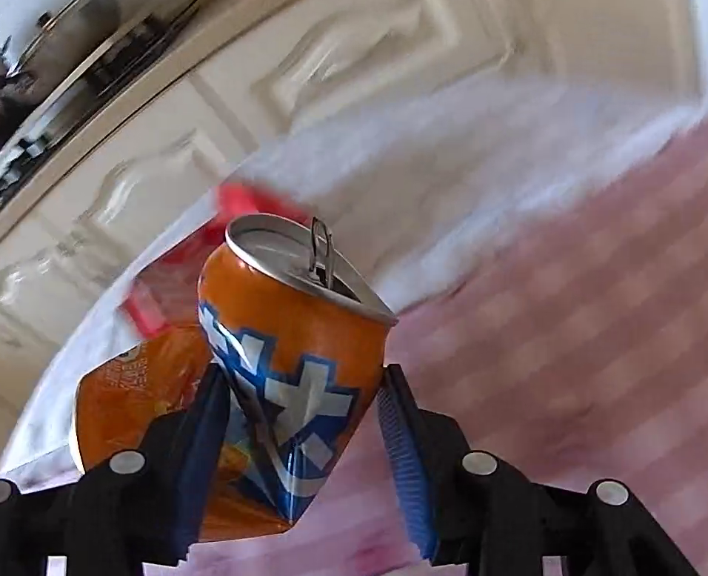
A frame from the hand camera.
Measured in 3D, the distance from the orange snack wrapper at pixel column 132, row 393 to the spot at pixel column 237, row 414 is 4 cm.
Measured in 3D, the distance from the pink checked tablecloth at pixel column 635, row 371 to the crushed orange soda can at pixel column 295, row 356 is 11 cm.
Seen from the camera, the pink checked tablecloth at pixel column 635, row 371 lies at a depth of 12 cm.
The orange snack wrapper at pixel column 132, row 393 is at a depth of 12 cm.
